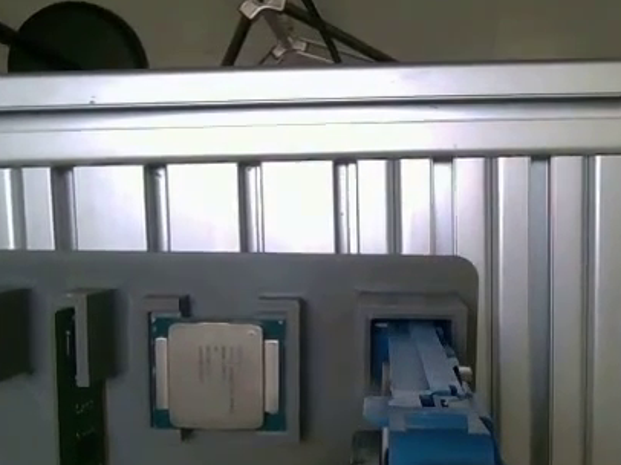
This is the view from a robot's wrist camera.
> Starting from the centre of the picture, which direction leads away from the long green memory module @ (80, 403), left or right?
right
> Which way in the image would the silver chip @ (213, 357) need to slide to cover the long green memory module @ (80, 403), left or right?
left
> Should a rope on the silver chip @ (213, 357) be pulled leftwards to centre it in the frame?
no
